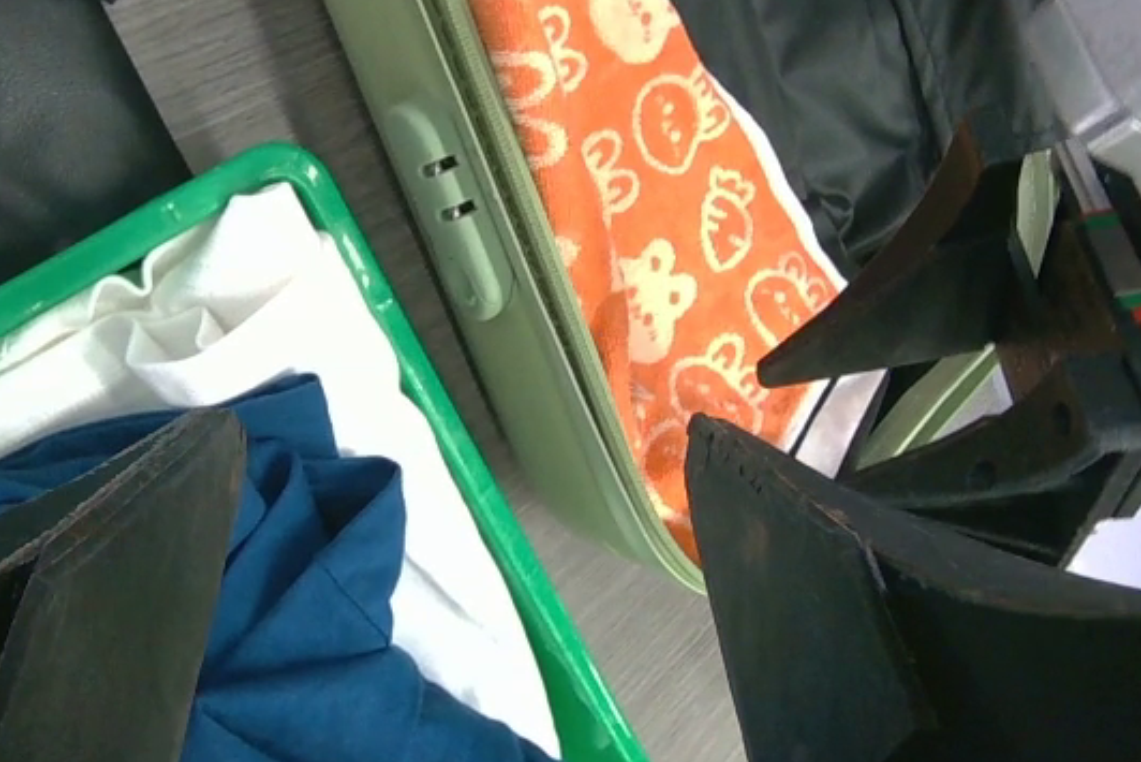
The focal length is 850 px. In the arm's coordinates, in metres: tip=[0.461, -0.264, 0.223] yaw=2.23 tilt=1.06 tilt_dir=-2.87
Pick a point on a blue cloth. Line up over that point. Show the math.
Blue cloth: at (318, 733)
Going straight down, the gripper lands at: (177, 402)
Gap right in the image: about 0.017 m
Gap up in the image: about -0.090 m
Image right, in the arm's axes = (cos(yaw), sin(yaw)) = (cos(2.23), sin(2.23)) = (-0.612, 0.790)
Image up, in the arm's axes = (-sin(yaw), cos(yaw)) = (-0.790, -0.612)
Move = gap right * image right + gap up * image up = 0.017 * (-0.612, 0.790) + (-0.090) * (-0.790, -0.612) = (0.061, 0.069) m
New position = tip + move = (0.461, -0.264) + (0.061, 0.069) = (0.522, -0.195) m
Length of the move = sqrt(0.061^2 + 0.069^2) = 0.092 m
Lined up before the move (within 0.02 m)? 0.092 >= 0.02, so no
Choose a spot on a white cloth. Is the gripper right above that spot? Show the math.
White cloth: at (247, 299)
Going straight down, the gripper lands at: (177, 402)
Gap right in the image: about 0.005 m
Gap up in the image: about 0.032 m
Image right, in the arm's axes = (cos(yaw), sin(yaw)) = (cos(2.23), sin(2.23)) = (-0.612, 0.790)
Image up, in the arm's axes = (-sin(yaw), cos(yaw)) = (-0.790, -0.612)
Move = gap right * image right + gap up * image up = 0.005 * (-0.612, 0.790) + 0.032 * (-0.790, -0.612) = (-0.028, -0.016) m
New position = tip + move = (0.461, -0.264) + (-0.028, -0.016) = (0.433, -0.280) m
Length of the move = sqrt((-0.028)^2 + (-0.016)^2) = 0.032 m
Lined up (within 0.02 m)? 0.032 >= 0.02, so no
